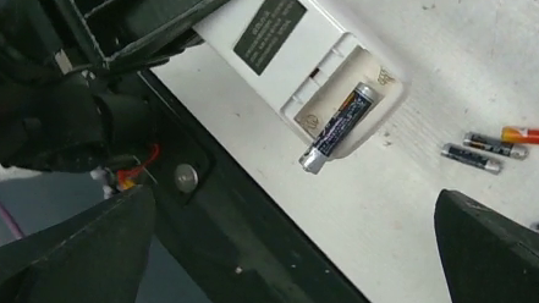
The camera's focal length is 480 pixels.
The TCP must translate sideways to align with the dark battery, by 1.8 centimeters right.
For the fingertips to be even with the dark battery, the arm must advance 4.8 centimeters.
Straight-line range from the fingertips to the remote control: 6.8 centimeters.
